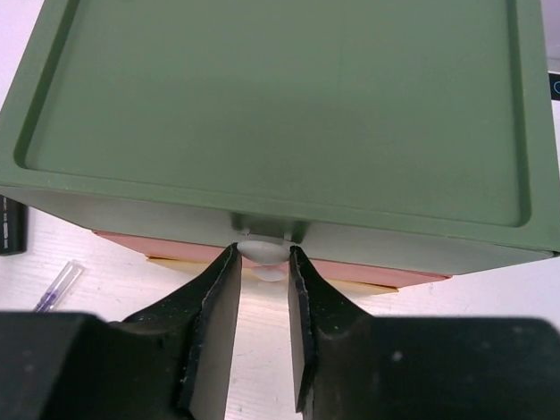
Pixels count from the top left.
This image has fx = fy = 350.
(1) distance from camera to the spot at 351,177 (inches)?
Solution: Somewhere near 4.4 inches.
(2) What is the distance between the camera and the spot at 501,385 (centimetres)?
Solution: It's about 3.0 centimetres away.
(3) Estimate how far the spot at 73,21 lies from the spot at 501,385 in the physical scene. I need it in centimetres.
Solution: About 15.9 centimetres, straight-line.
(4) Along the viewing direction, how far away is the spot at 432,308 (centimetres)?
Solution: Maybe 31.0 centimetres.
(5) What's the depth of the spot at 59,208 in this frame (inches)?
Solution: About 5.1 inches from the camera.
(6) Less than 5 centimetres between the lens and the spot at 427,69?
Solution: Nope
